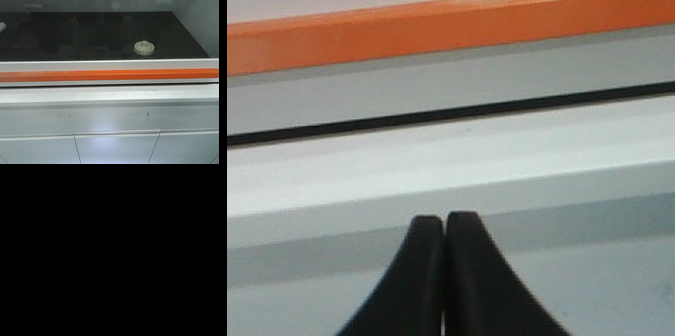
Suppose you drive the end effector forward by 40 centimetres. Would you still come up short of the white ledge at <435, 179>? Reply YES or NO.
Answer: NO
From the jaws, how far left or right is the white ledge at <435, 179>, in centimeters?
Answer: 0.1 centimetres left
